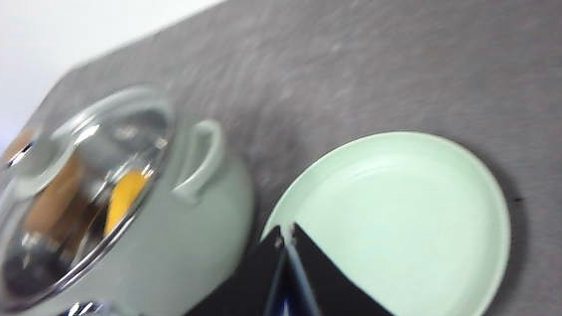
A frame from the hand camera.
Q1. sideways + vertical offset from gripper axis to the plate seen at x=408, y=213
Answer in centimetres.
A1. right: 9.8 centimeters, down: 10.6 centimeters

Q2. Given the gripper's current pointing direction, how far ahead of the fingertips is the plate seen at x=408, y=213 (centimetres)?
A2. 20.2 centimeters

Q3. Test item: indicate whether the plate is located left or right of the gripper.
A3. right

